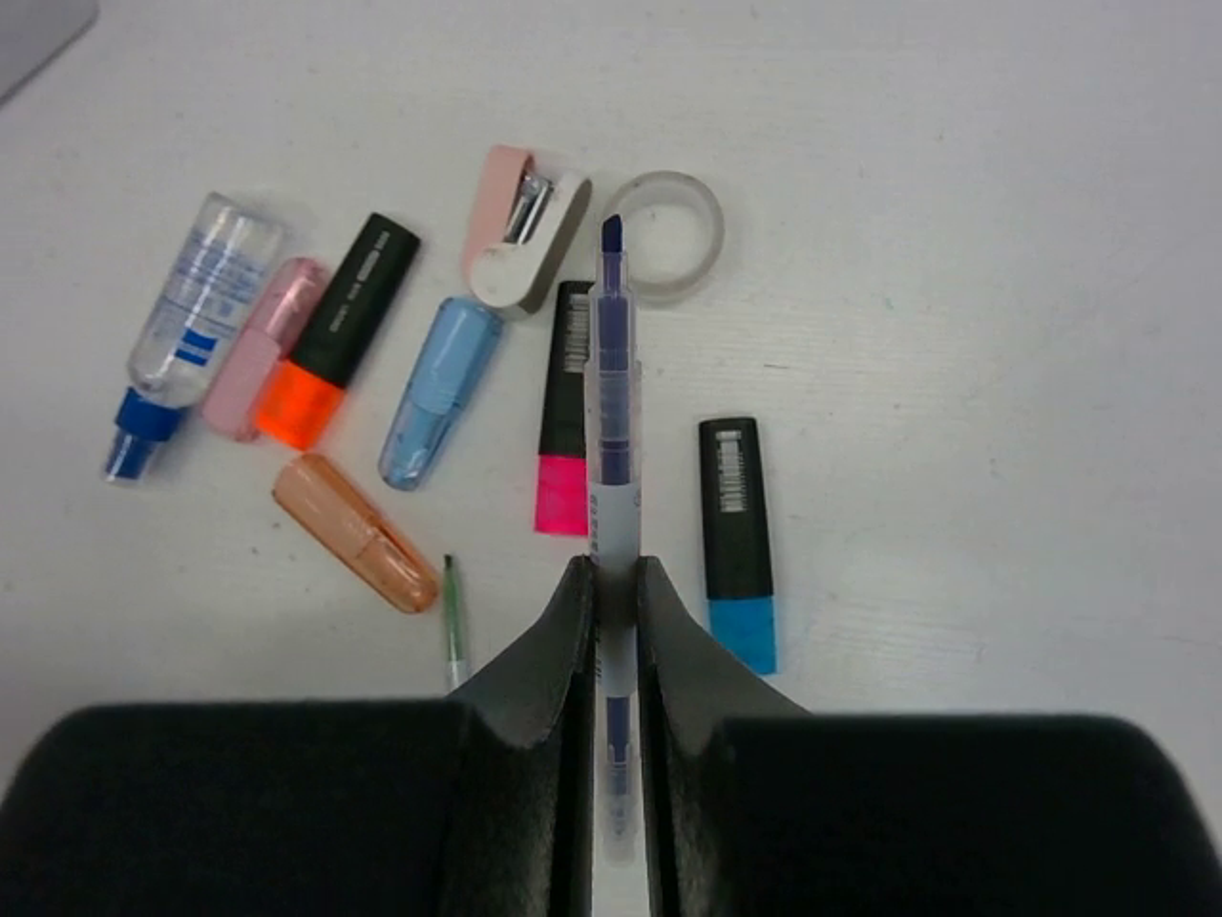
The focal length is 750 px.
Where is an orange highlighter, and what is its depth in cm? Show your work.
Pixel: (302, 392)
Opposite edges: (277, 438), (401, 227)
Size in pixels = √((401 - 277)² + (438 - 227)²) = 245 px
Actual size ≈ 10.3 cm
Depth = focal length × actual size / size in pixels = 750 × 10.3 / 245 = 31.5 cm
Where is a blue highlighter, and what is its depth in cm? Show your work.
Pixel: (461, 344)
Opposite edges: (399, 488), (477, 303)
Size in pixels = √((477 - 399)² + (488 - 303)²) = 201 px
Actual size ≈ 8.4 cm
Depth = focal length × actual size / size in pixels = 750 × 8.4 / 201 = 31.3 cm
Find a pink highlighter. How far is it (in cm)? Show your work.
Pixel: (291, 297)
Opposite edges: (222, 434), (305, 258)
Size in pixels = √((305 - 222)² + (434 - 258)²) = 195 px
Actual size ≈ 8.4 cm
Depth = focal length × actual size / size in pixels = 750 × 8.4 / 195 = 32.3 cm
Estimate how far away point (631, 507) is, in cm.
13.6
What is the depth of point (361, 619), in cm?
33.2
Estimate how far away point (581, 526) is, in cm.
30.8
